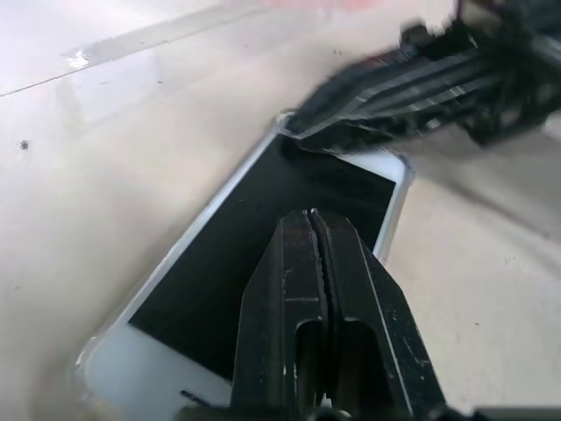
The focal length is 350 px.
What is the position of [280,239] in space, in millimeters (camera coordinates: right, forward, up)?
(0, 76, -6)

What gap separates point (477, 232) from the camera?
12.7 cm

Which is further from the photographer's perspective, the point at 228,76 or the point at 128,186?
the point at 228,76

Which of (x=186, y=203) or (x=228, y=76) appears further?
(x=228, y=76)

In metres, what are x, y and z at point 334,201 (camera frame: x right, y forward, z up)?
(0.019, 0.121, 0.003)

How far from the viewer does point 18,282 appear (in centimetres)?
9.3

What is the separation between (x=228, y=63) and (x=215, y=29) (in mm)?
31

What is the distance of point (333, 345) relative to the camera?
2.40 inches

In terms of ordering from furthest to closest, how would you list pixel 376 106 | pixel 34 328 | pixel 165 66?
pixel 165 66, pixel 376 106, pixel 34 328

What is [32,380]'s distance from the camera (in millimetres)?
80

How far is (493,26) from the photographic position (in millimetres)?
113

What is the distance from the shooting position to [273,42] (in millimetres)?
186

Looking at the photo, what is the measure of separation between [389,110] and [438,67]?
2.3 centimetres

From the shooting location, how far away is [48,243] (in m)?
0.101

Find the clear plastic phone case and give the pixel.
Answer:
[89,349]

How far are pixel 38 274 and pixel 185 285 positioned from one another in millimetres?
41

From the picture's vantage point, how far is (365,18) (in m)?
0.219

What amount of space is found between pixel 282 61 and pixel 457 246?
121mm
